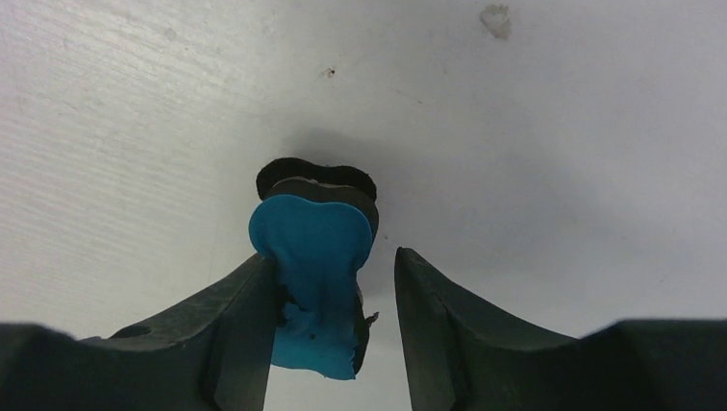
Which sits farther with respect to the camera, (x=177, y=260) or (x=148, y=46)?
(x=177, y=260)

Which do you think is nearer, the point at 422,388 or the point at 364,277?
the point at 422,388

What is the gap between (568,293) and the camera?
0.19 m

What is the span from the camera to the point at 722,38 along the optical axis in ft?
0.44

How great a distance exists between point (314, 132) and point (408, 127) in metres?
0.03

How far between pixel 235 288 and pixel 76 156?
0.09 meters

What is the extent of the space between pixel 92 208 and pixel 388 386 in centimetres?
16.3

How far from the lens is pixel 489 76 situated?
0.14m

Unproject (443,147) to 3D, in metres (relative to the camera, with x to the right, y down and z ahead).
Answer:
(0.028, -0.020, 0.147)

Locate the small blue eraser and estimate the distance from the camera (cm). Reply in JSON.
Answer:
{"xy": [315, 262], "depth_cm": 13.1}

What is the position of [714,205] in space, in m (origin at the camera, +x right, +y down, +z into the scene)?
(0.139, 0.000, 0.170)

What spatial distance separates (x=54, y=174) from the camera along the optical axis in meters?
0.14

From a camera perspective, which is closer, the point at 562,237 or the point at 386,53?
the point at 386,53

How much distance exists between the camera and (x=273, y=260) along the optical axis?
13.1cm

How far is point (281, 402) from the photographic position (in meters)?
0.22

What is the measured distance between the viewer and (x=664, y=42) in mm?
133

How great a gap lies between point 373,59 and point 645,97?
0.306 feet

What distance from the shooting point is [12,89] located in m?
0.12
